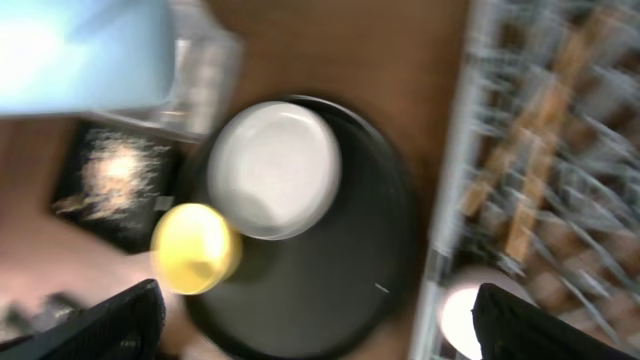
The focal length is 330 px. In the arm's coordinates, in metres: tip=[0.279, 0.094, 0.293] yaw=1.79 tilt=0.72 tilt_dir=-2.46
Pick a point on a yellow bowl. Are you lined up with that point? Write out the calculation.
Yellow bowl: at (196, 246)
Where the gripper would land, going straight down: (414, 260)
Error right in the image ≈ -0.312 m
Error up in the image ≈ 0.014 m
Image right, in the arm's axes = (cos(yaw), sin(yaw)) = (cos(1.79), sin(1.79)) = (-0.217, 0.976)
Image up, in the arm's axes = (-sin(yaw), cos(yaw)) = (-0.976, -0.217)
Move = error right × image right + error up × image up = -0.312 × (-0.217, 0.976) + 0.014 × (-0.976, -0.217) = (0.054, -0.308) m
Goal = tip + move = (0.279, 0.094) + (0.054, -0.308) = (0.333, -0.214) m
Distance to move = √(0.054² + (-0.308)²) = 0.313 m
Lined up (within 0.02 m)? 0.313 ≥ 0.02, so no
